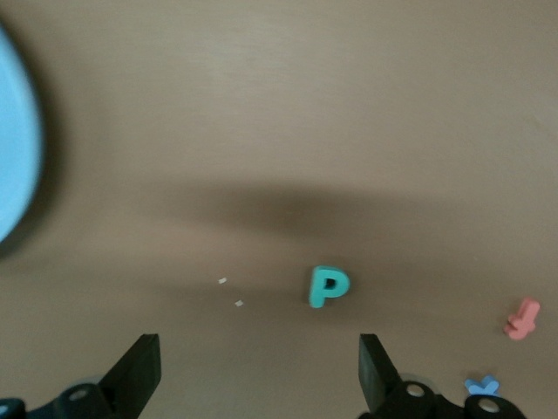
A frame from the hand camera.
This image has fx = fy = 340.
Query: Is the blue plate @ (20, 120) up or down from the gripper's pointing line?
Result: up
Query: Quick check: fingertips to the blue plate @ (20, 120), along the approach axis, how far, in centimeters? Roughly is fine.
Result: 5 cm
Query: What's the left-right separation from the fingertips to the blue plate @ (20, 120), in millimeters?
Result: left: 150 mm
